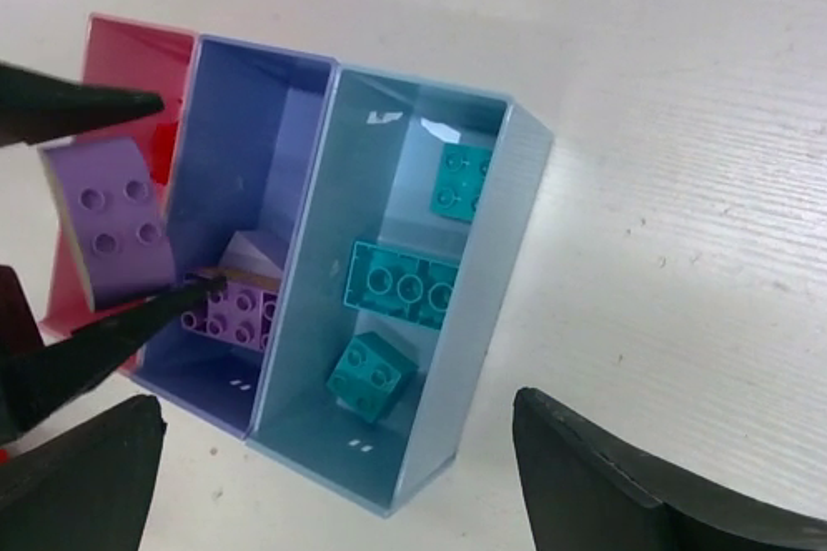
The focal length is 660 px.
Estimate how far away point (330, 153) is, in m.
0.27
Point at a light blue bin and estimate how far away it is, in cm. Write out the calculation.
Location: (391, 125)
Edges: (290, 260), (494, 320)
Span in the image = √((494 − 290)² + (320 − 260)²) = 213 px
True span ≈ 9.4 cm
Depth = focal length × true span ÷ span in the image = 660 × 9.4 ÷ 213 = 29.1 cm
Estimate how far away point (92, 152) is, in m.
0.24
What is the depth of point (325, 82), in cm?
31.0
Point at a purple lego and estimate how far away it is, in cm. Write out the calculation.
Location: (99, 178)
Edges: (90, 142), (134, 299)
Span in the image = √((134 − 90)² + (299 − 142)²) = 163 px
True span ≈ 5.9 cm
Depth = focal length × true span ÷ span in the image = 660 × 5.9 ÷ 163 = 23.9 cm
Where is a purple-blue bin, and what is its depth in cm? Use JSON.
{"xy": [258, 99], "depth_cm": 33.0}
